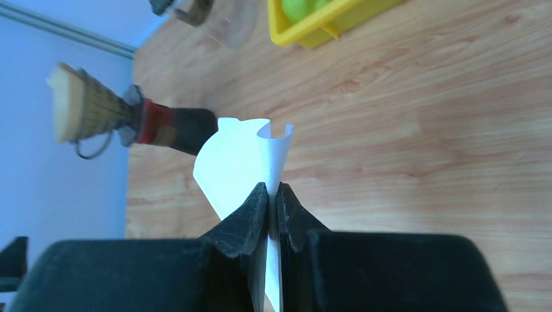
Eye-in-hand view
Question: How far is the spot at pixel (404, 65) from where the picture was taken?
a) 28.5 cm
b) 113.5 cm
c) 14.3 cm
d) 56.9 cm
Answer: a

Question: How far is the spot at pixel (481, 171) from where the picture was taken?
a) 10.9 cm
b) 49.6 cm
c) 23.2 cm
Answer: c

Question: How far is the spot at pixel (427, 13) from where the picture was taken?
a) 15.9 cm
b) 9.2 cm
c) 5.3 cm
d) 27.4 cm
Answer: d

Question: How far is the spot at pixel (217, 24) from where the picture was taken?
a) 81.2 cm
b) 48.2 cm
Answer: b

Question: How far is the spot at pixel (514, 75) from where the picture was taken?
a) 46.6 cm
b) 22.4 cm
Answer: b

